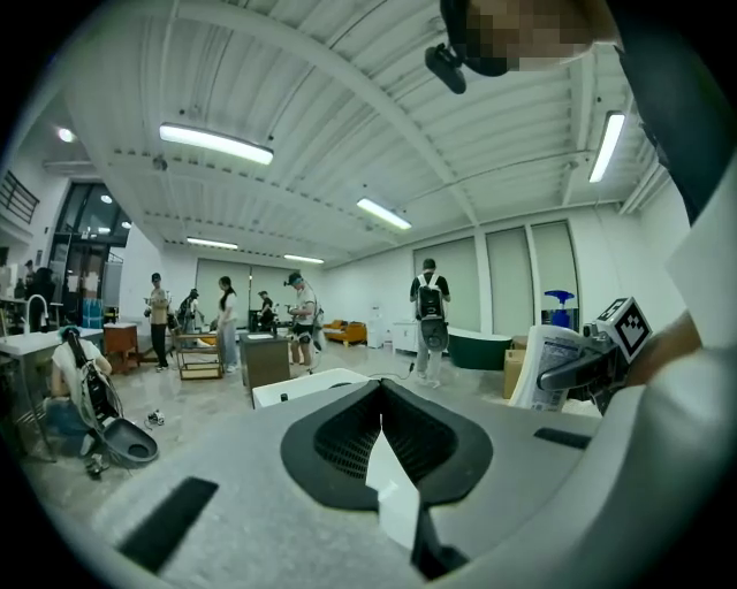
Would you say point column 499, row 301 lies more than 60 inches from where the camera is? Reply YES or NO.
YES
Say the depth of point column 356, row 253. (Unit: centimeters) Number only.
527.6
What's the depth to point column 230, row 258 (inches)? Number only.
181.1
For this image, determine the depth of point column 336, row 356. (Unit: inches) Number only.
147.3
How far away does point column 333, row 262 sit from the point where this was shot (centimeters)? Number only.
598.0
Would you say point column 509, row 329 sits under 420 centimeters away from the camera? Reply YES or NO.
YES
